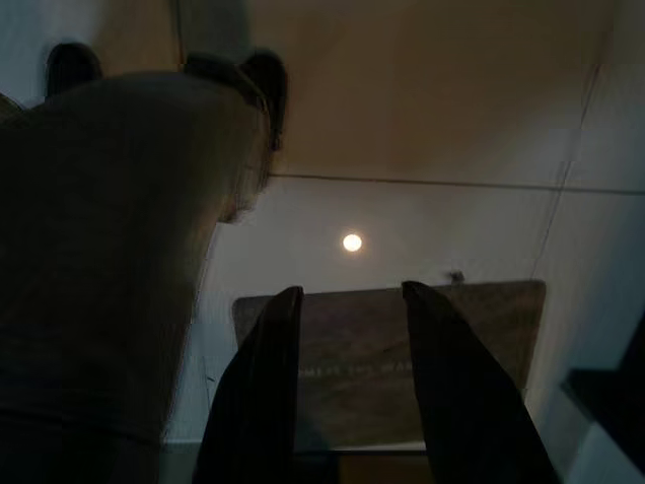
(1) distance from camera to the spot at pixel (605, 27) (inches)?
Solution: 22 inches from the camera.
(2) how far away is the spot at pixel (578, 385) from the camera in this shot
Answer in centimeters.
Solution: It's 79 centimeters away.
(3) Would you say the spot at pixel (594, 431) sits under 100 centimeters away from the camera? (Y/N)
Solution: Y
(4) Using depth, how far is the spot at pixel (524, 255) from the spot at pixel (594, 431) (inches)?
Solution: approx 14 inches
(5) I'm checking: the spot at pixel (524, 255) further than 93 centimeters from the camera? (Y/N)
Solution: N
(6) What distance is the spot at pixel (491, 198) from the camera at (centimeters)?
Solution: Roughly 65 centimeters.
